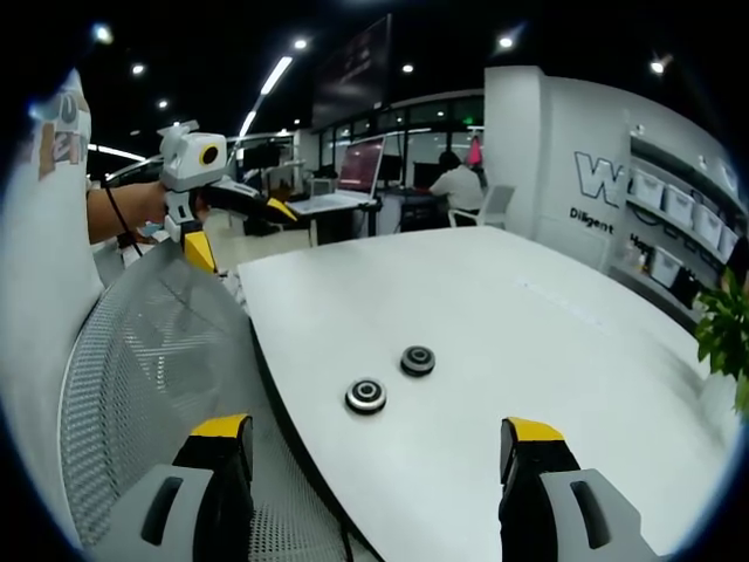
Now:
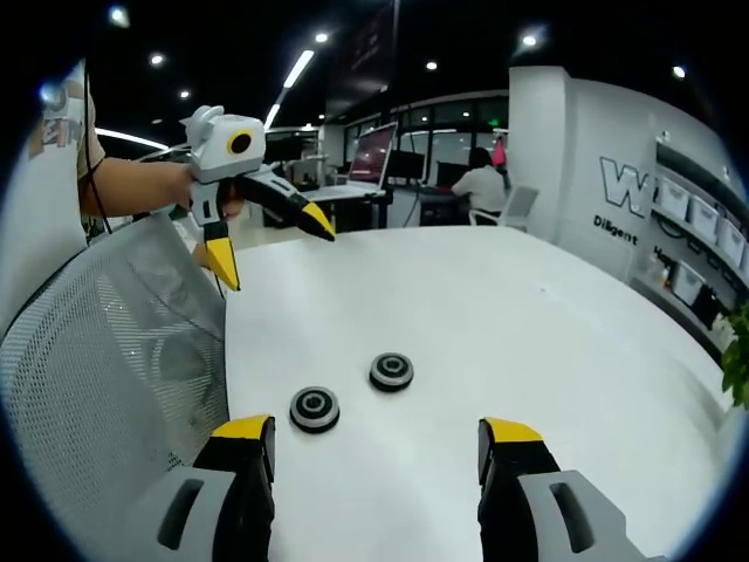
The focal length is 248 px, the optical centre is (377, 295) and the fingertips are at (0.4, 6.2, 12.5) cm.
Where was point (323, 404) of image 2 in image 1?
[374, 391]
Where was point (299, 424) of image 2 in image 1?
[355, 408]
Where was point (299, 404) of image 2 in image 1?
[354, 392]
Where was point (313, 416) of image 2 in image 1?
[367, 400]
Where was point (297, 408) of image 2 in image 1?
[354, 394]
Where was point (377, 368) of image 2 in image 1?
[408, 358]
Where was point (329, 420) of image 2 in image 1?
[380, 403]
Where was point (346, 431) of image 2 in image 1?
[392, 410]
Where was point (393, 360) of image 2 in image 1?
[419, 351]
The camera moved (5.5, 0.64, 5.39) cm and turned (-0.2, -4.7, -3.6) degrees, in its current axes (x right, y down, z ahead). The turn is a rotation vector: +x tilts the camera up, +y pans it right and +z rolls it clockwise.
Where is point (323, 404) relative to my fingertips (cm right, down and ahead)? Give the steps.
In image 1: (374, 391)
Lens distortion: too large to triangulate
Depth by eye ~ 18.9 cm
Right of the camera ~ -4.5 cm
Down from the camera ~ 9.1 cm
Offset = (right, down, depth) - fingertips = (-4.5, 9.1, 18.9) - (0.4, 6.2, 12.5) = (-4.9, 2.9, 6.4) cm
Between the fingers? no
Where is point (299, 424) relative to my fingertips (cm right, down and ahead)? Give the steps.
In image 1: (355, 408)
Lens distortion: too large to triangulate
Depth by eye ~ 17.9 cm
Right of the camera ~ -6.6 cm
Down from the camera ~ 10.7 cm
Offset = (right, down, depth) - fingertips = (-6.6, 10.7, 17.9) - (0.4, 6.2, 12.5) = (-7.0, 4.5, 5.4) cm
Between the fingers? no
